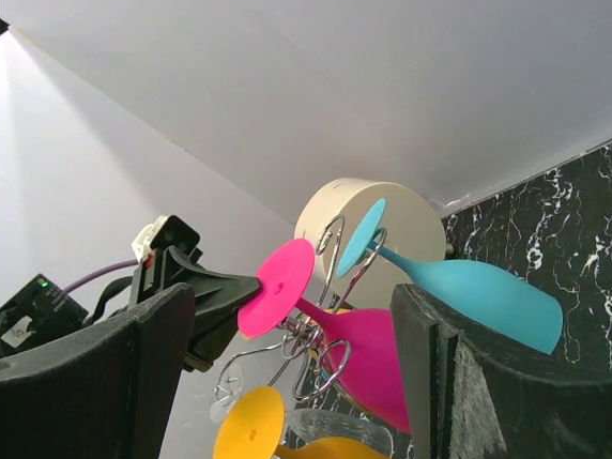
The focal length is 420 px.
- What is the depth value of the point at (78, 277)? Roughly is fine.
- Around 83 cm.
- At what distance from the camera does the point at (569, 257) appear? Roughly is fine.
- Around 57 cm.
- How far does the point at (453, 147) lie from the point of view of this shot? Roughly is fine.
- Around 78 cm.
